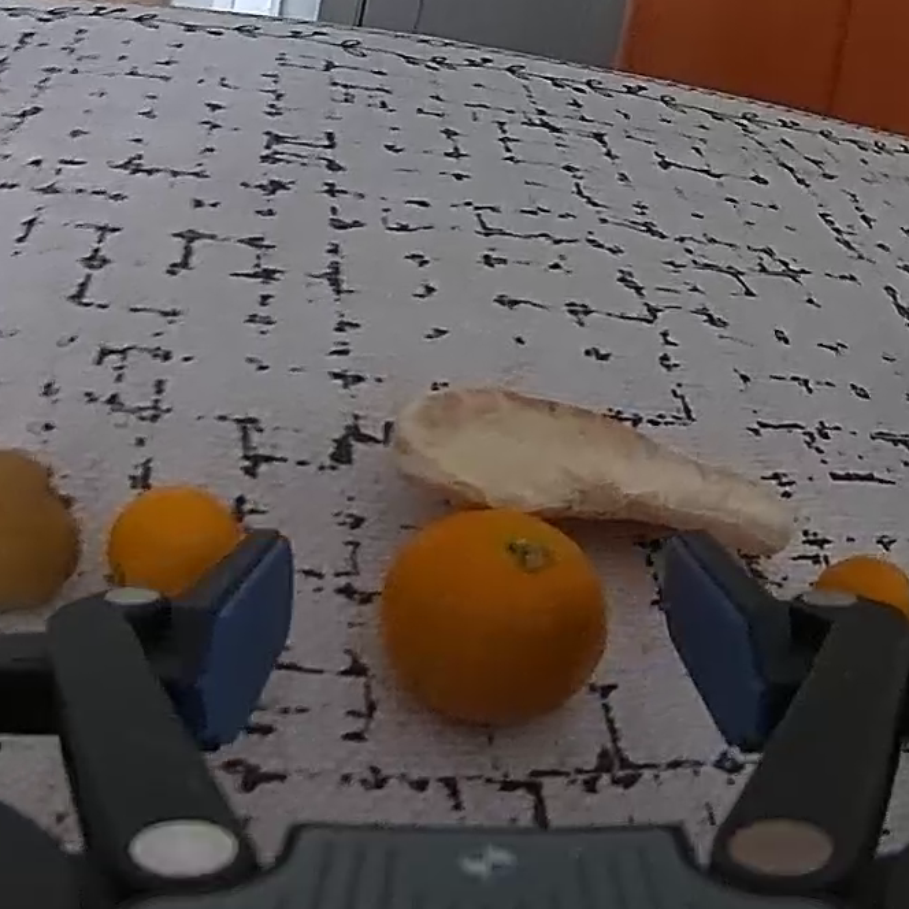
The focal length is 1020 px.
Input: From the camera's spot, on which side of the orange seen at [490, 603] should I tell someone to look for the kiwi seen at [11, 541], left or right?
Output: left
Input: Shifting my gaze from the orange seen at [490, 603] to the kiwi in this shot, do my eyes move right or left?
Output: left
